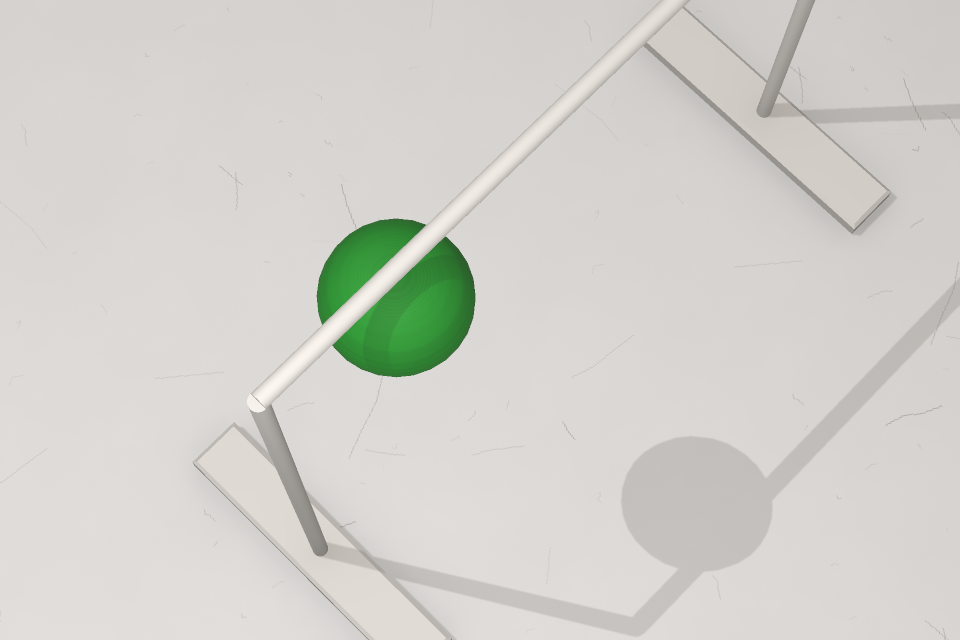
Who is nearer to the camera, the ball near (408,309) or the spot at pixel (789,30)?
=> The ball near (408,309)
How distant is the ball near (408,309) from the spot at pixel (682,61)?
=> Around 419 millimetres
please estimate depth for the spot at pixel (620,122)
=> Around 1153 millimetres
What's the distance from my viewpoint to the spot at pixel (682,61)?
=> Around 1150 millimetres
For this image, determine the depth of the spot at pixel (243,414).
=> Around 1109 millimetres
